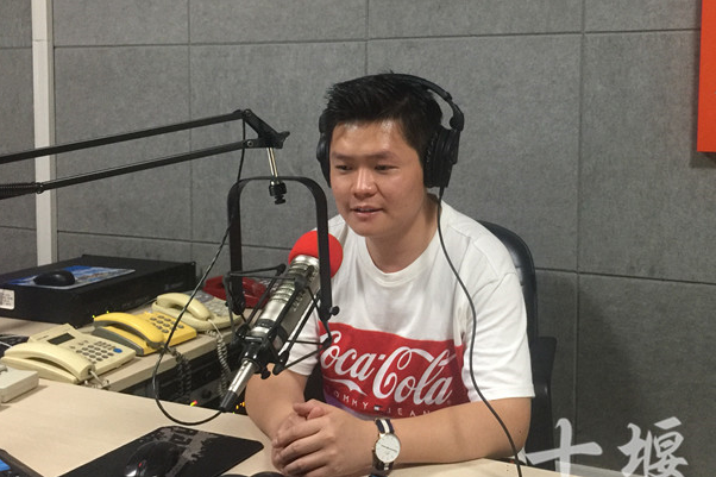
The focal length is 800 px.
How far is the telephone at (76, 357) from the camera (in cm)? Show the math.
Edges: (1, 361), (136, 355)
Actual span parallel to the image plane ≈ 27.8 cm
Span in pixels = √((136 − 1)² + (361 − 355)²) = 135 px
Depth = focal length × actual span / span in pixels = 800 × 27.8 / 135 = 164.7 cm
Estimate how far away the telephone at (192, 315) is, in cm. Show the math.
Edges: (157, 297), (227, 327)
Actual span parallel to the image plane ≈ 19.4 cm
Span in pixels = √((227 − 157)² + (327 − 297)²) = 76 px
Depth = focal length × actual span / span in pixels = 800 × 19.4 / 76 = 204.2 cm
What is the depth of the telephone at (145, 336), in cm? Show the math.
Edges: (94, 333), (195, 329)
Actual span parallel to the image plane ≈ 23.2 cm
Span in pixels = √((195 − 94)² + (333 − 329)²) = 101 px
Depth = focal length × actual span / span in pixels = 800 × 23.2 / 101 = 183.8 cm
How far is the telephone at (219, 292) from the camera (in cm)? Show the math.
Edges: (207, 279), (262, 297)
Actual span parallel to the image plane ≈ 16.4 cm
Span in pixels = √((262 − 207)² + (297 − 279)²) = 58 px
Depth = focal length × actual span / span in pixels = 800 × 16.4 / 58 = 226.2 cm
